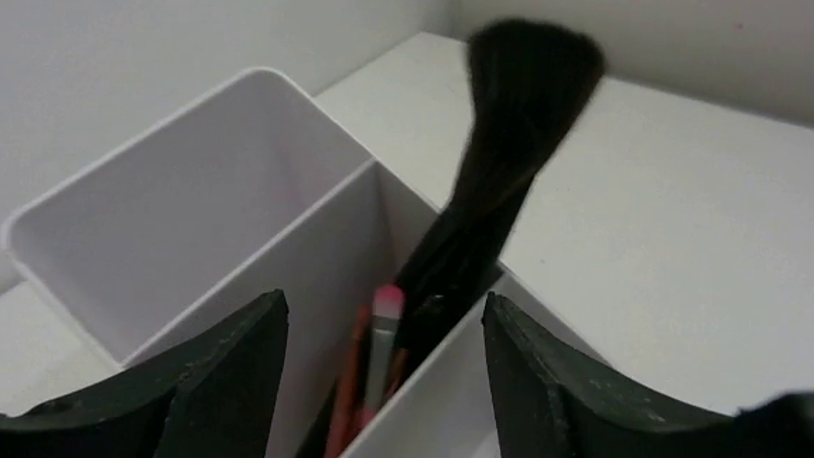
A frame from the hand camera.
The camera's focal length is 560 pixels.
From the point of view of a person staring straight into this camera, is the white box at pixel x=192, y=222 toward their left or right?
right

If you guide a person facing the camera toward the white box at pixel x=192, y=222 by clock directions, with 12 straight ahead, is it closer to 9 o'clock or 3 o'clock?
3 o'clock

